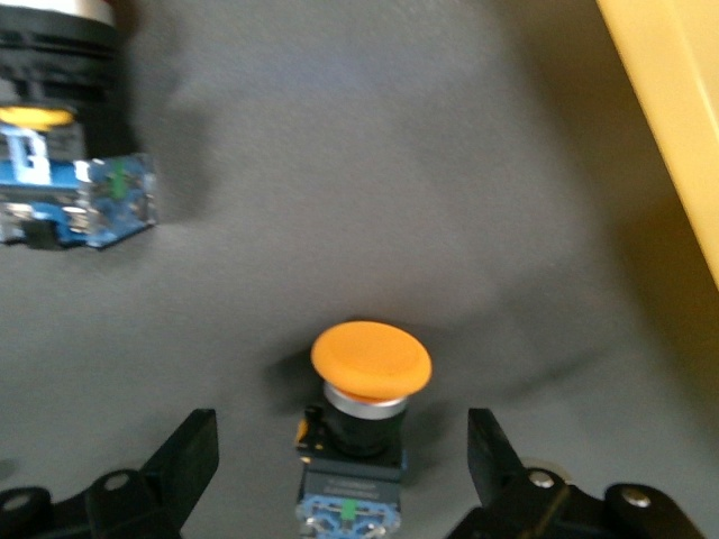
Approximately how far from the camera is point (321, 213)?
14.8 cm

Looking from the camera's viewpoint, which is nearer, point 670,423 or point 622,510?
point 622,510

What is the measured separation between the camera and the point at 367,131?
14.0 cm

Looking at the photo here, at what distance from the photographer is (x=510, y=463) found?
0.115m

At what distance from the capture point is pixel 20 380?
0.166 meters

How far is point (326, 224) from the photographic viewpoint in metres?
0.149

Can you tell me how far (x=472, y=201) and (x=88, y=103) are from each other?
0.383ft

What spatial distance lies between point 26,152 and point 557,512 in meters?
0.152

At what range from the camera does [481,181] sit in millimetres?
145

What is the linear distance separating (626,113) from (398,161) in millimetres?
74

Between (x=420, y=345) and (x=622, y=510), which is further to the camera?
(x=420, y=345)

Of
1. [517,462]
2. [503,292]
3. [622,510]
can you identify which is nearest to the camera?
[622,510]

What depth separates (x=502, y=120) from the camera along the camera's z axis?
5.46 inches

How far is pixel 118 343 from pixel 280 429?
7.0 cm

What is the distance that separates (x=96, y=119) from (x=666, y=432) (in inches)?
9.05

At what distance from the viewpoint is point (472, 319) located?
6.32 inches

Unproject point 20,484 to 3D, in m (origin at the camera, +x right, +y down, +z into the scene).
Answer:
(-0.143, 0.089, 0.181)

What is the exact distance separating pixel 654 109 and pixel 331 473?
0.143 metres

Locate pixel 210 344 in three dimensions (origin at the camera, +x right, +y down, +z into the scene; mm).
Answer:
(-57, 27, 163)

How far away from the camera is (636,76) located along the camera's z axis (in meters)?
0.107

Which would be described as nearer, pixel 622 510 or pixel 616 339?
pixel 622 510

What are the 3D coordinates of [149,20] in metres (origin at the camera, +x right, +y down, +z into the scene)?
(-0.064, -0.076, 0.130)

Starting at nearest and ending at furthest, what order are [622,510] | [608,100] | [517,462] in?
[622,510] < [517,462] < [608,100]
